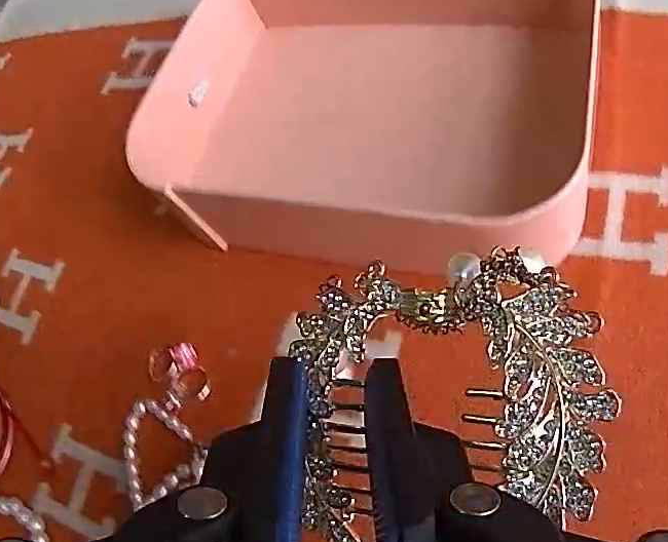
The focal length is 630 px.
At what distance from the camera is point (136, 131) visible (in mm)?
242

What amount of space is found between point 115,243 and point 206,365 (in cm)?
8.4

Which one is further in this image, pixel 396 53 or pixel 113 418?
pixel 396 53

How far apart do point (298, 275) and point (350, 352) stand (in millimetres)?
118

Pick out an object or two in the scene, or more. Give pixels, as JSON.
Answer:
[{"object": "gold tiara", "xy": [508, 394]}]

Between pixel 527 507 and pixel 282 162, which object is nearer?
pixel 527 507

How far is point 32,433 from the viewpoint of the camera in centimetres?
25.3

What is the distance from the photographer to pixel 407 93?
263 mm

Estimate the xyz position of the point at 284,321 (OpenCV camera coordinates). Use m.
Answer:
(-0.019, 0.019, 0.236)

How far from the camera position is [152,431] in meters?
0.234

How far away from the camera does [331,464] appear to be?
0.116 meters

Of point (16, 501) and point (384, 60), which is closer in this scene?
point (16, 501)

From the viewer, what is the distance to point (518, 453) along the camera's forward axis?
118mm

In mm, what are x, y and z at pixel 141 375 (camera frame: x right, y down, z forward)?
(-79, 43, 248)

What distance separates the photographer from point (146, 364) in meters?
0.249

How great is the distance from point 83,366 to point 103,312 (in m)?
0.026

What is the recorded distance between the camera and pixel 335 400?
0.124 m

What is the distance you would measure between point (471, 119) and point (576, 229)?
0.071 m
